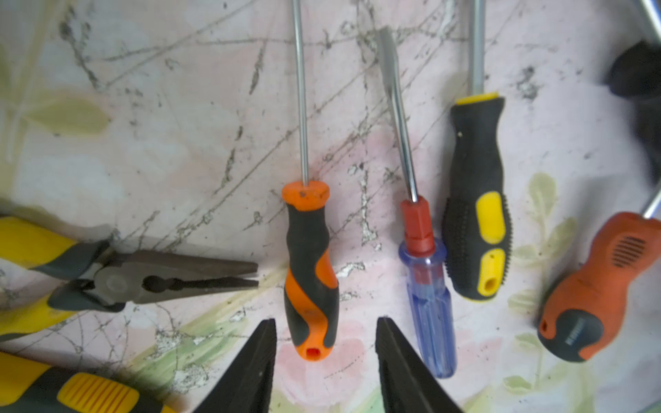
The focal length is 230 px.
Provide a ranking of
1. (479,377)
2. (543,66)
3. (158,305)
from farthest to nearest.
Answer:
(479,377), (158,305), (543,66)

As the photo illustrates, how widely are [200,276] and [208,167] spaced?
1.86 inches

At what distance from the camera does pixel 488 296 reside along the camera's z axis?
0.339ft

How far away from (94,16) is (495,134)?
0.15 m

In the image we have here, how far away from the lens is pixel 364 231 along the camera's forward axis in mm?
116

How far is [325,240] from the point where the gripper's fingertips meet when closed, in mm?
35

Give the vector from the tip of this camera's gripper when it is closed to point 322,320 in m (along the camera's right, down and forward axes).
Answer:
(-0.002, -0.002, 0.007)

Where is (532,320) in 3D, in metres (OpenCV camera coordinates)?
(0.128, 0.069, 0.144)

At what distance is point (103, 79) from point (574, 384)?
1.058 ft

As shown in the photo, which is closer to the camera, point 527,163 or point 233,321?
point 527,163

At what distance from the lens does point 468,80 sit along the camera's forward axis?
0.311ft

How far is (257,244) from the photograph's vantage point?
0.12 meters

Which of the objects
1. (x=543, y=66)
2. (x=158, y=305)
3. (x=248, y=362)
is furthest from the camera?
(x=158, y=305)

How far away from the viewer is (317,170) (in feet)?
0.34

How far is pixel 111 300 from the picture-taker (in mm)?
106

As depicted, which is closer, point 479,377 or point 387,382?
point 387,382

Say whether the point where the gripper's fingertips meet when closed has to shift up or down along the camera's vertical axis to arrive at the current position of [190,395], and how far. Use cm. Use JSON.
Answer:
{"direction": "down", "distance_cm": 6.4}

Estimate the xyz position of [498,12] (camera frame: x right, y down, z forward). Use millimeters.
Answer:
(65, -67, 88)

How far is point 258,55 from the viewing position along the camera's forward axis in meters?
0.09

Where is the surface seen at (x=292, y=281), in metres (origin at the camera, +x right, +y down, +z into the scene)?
(-0.015, 0.032, 0.101)

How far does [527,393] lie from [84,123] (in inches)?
11.79

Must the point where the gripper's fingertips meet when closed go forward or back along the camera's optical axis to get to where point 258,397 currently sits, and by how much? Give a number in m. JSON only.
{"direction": "back", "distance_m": 0.019}

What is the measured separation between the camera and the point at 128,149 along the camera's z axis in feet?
0.31

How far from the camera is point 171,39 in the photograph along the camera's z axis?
0.08m

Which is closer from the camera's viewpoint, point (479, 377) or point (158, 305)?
point (158, 305)

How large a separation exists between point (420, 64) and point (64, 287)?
0.585 ft
